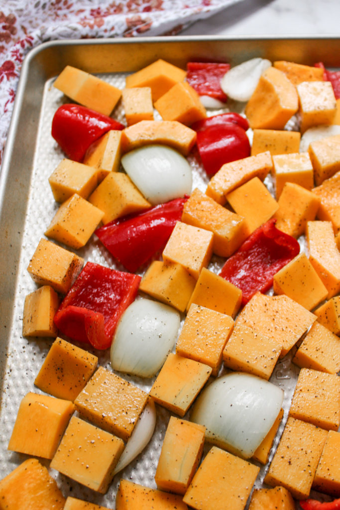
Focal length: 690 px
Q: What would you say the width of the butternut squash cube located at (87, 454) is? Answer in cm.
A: 3.2 cm.
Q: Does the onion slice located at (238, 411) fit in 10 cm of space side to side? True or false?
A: True.
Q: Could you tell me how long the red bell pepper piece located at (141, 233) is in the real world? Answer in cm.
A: 5.5 cm.
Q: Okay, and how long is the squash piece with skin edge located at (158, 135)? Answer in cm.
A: 4.7 cm.
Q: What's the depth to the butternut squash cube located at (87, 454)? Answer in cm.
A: 35.4 cm.
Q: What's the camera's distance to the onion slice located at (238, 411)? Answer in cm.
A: 36.4 cm.
